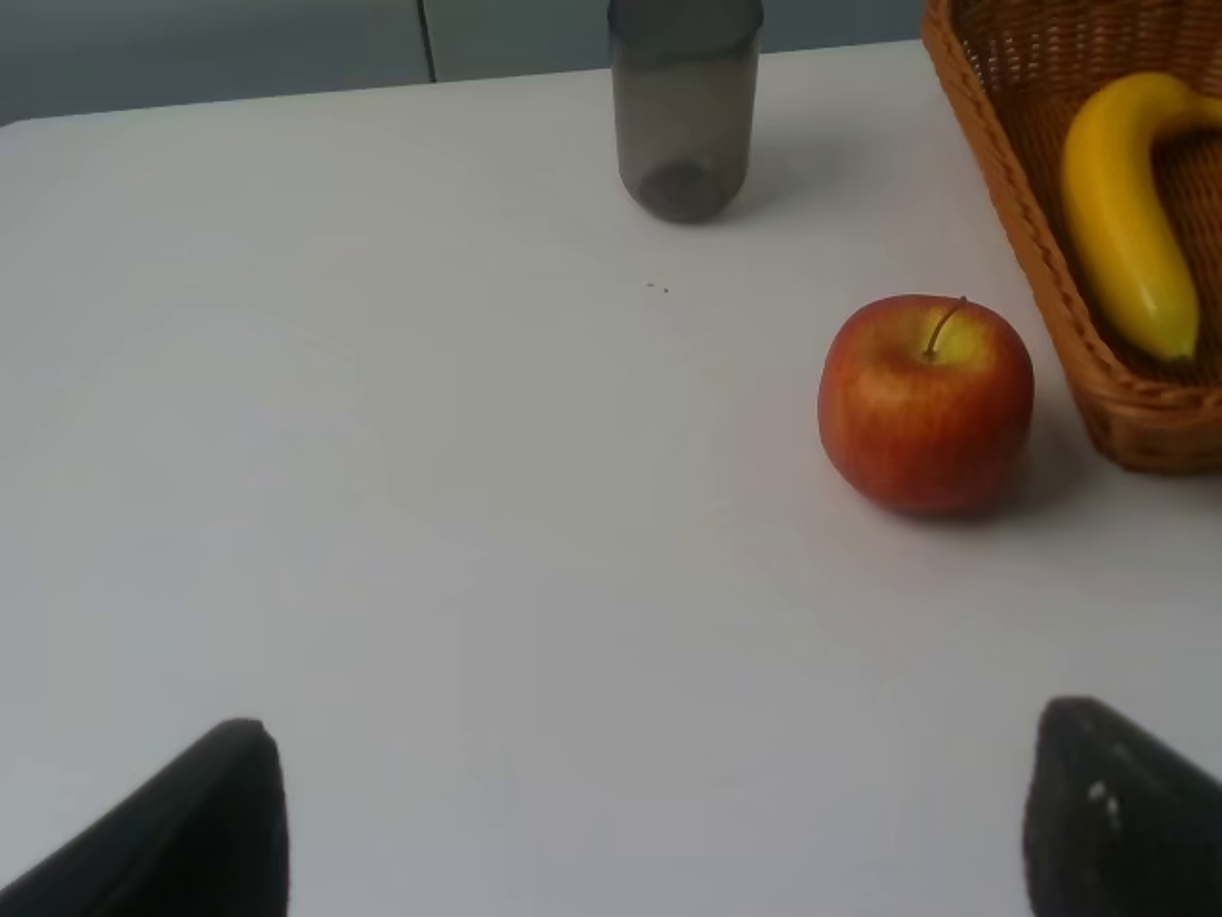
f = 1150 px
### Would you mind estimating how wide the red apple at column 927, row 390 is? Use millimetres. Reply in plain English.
Edge to edge, the red apple at column 927, row 390 spans 75 millimetres.

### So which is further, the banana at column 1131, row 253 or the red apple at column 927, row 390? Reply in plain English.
Comparing the banana at column 1131, row 253 with the red apple at column 927, row 390, the object at greater depth is the banana.

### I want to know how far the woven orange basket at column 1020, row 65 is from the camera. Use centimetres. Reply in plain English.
The z-distance from the camera to the woven orange basket at column 1020, row 65 is 60.3 centimetres.

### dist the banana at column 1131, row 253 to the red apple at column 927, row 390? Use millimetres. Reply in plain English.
The banana at column 1131, row 253 and the red apple at column 927, row 390 sit about 141 millimetres from each other.

